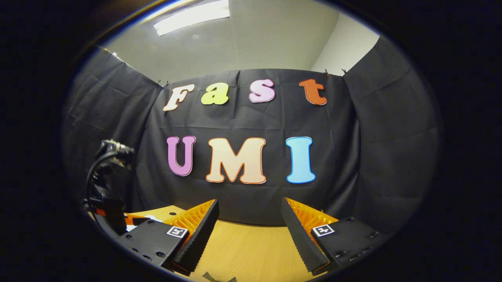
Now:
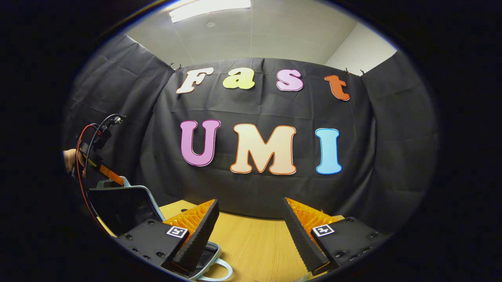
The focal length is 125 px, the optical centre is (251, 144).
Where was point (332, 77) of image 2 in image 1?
[308, 82]
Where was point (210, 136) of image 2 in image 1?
[188, 150]
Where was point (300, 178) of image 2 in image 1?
[271, 187]
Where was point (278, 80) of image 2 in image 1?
[251, 92]
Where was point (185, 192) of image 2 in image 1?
[174, 198]
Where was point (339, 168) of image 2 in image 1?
[312, 177]
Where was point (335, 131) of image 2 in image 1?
[308, 138]
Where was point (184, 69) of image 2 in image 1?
[170, 86]
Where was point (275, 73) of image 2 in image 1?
[249, 85]
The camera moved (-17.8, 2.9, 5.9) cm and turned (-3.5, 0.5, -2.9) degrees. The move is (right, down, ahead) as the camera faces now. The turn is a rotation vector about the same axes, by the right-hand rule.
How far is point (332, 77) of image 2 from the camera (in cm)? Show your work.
In image 1: (308, 82)
Lens distortion: too large to triangulate
Estimated depth ≈ 69.9 cm
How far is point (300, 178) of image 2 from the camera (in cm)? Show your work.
In image 1: (271, 187)
Lens distortion: too large to triangulate
Estimated depth ≈ 62.4 cm
